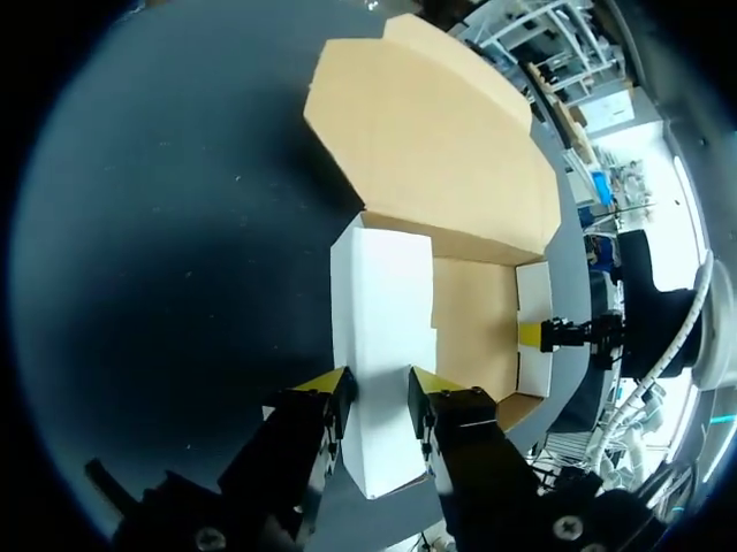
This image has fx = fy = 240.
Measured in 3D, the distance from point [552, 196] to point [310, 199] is 25.0 cm.
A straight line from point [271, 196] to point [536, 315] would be 25.2 cm long.
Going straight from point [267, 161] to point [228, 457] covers 17.7 cm.
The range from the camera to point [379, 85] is 10.0 cm.
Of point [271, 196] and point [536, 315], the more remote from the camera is point [536, 315].
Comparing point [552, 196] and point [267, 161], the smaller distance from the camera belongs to point [267, 161].
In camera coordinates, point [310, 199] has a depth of 13.3 cm.
